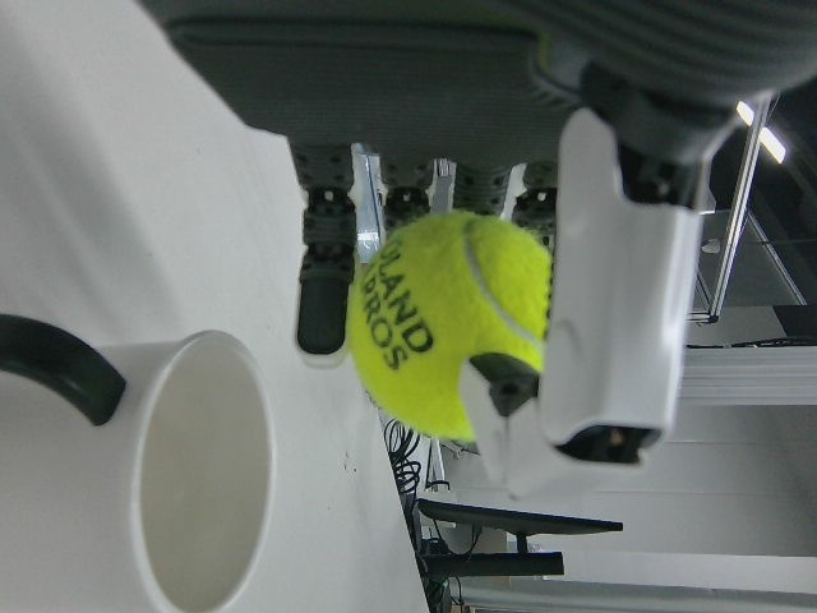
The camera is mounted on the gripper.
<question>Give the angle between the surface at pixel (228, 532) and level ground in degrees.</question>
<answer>86°</answer>
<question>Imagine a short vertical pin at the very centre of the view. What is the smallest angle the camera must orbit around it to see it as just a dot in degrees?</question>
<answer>79°</answer>
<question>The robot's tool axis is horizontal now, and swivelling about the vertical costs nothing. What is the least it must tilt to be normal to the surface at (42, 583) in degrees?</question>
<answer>3°</answer>
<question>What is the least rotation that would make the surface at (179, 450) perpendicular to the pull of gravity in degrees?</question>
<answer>86°</answer>
